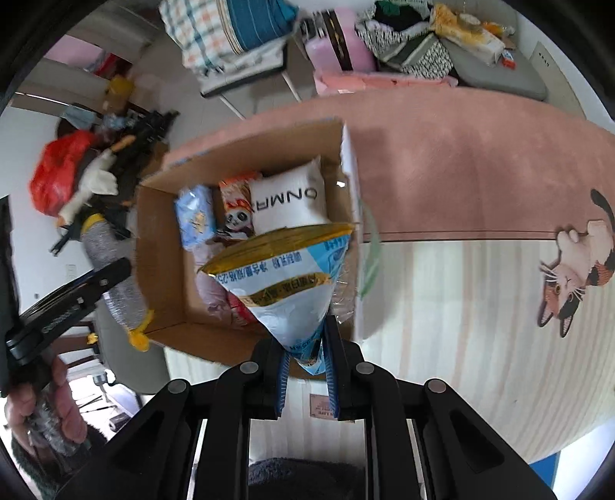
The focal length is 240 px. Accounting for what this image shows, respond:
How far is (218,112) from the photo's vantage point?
1334mm

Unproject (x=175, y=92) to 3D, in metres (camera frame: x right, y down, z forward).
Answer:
(-1.196, -1.550, 1.529)

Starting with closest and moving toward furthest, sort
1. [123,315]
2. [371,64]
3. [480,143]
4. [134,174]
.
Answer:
[123,315]
[480,143]
[371,64]
[134,174]

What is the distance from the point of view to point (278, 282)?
81 millimetres

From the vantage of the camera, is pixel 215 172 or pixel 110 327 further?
pixel 110 327

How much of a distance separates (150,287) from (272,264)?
35.3cm

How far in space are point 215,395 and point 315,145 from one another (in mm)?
277

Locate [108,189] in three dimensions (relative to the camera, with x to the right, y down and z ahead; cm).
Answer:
(-126.3, -45.8, 107.6)

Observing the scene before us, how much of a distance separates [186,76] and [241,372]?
2.50 meters

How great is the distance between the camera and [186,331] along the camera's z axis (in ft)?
1.16

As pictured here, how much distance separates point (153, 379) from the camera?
0.42 metres

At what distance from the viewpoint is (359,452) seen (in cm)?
32.5

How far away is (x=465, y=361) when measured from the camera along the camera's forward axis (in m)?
0.27

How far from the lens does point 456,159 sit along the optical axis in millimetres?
266

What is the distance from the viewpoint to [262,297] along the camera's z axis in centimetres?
8.2

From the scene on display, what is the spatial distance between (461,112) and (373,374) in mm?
391

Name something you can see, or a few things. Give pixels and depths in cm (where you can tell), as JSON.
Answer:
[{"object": "pale blue pack", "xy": [194, 215], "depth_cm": 36.1}, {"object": "orange panda packet", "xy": [236, 208], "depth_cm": 32.8}, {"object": "blue-and-white snack bag", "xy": [285, 277]}, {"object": "mat", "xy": [481, 173], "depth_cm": 25.4}, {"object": "white pillow", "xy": [288, 204], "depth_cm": 28.8}]

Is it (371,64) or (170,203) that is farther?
(371,64)
